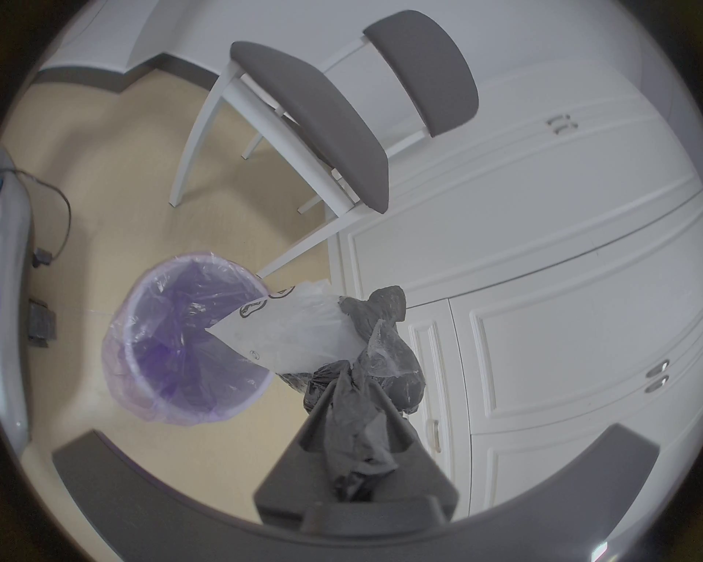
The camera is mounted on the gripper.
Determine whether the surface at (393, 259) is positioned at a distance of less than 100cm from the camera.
Yes.
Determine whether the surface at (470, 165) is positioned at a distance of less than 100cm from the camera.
Yes.
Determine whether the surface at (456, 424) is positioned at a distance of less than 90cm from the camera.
Yes.
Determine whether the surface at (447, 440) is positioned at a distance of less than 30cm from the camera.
No.
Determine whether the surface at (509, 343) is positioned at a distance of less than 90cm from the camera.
Yes.
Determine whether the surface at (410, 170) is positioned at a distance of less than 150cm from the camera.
Yes.
